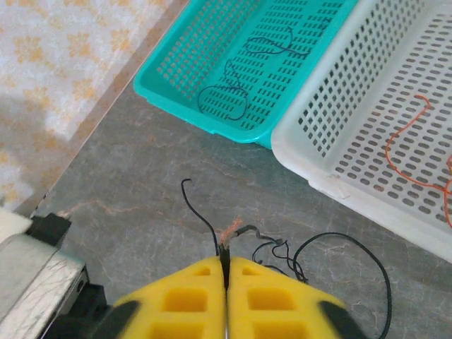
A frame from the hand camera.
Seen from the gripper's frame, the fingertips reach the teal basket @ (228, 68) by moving 1 mm left, 16 mm up and 446 mm forward.
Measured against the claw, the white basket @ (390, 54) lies right.
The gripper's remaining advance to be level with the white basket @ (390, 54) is 308 mm.
